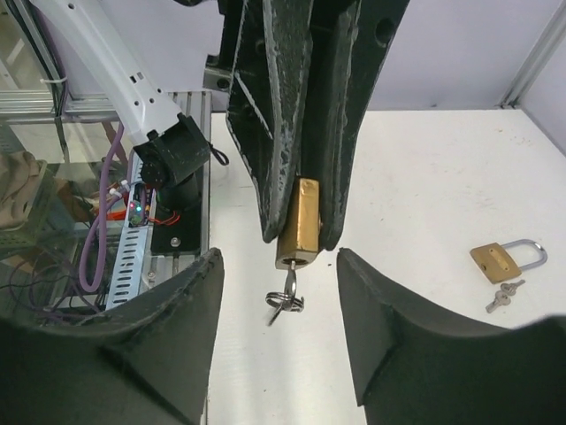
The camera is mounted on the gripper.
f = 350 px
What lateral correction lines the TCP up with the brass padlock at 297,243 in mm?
right by 6 mm

